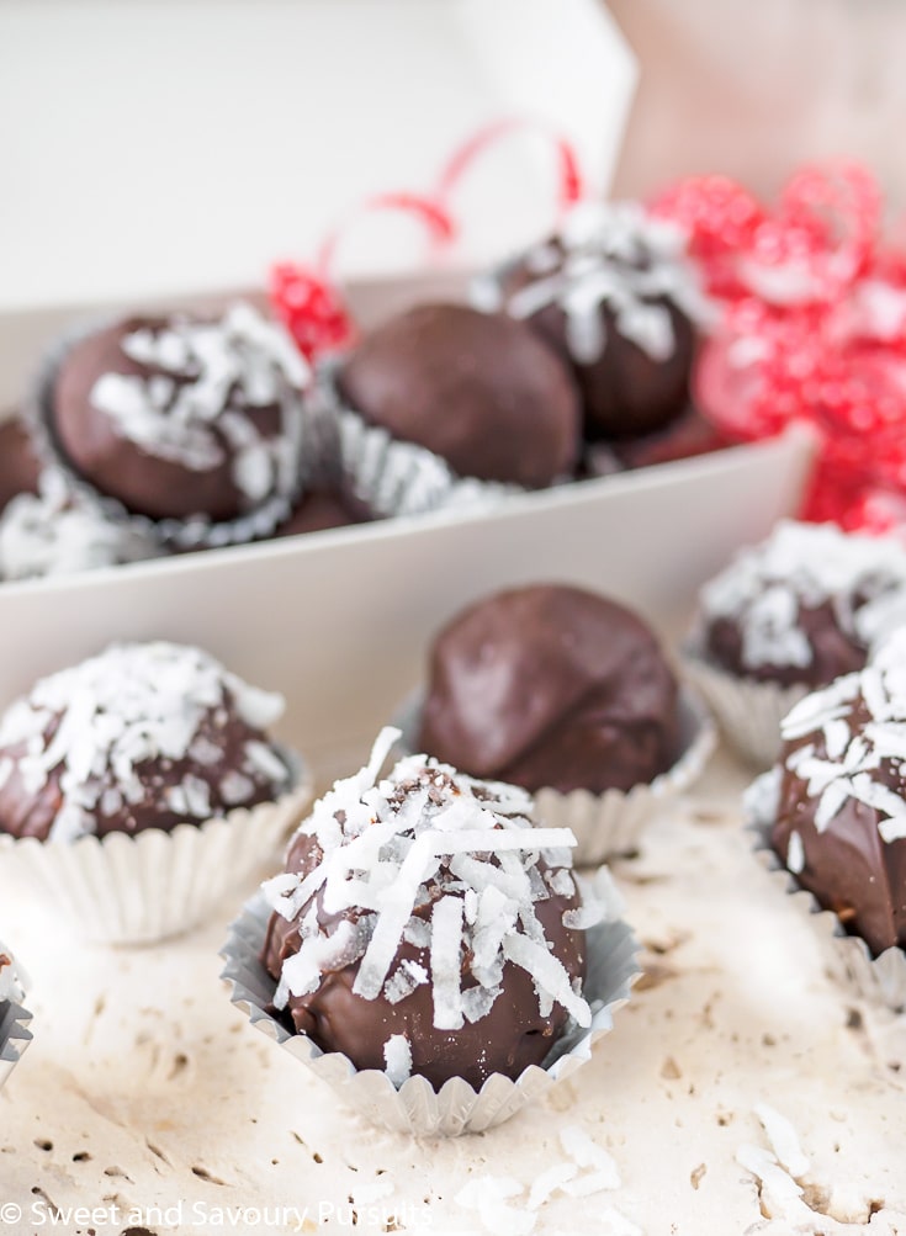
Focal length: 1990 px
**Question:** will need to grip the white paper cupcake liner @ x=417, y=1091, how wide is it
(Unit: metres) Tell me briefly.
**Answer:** The true width of the white paper cupcake liner @ x=417, y=1091 is 0.039 m.

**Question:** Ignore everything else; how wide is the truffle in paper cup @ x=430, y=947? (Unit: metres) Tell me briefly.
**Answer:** The span of the truffle in paper cup @ x=430, y=947 from edge to edge is 0.042 m.

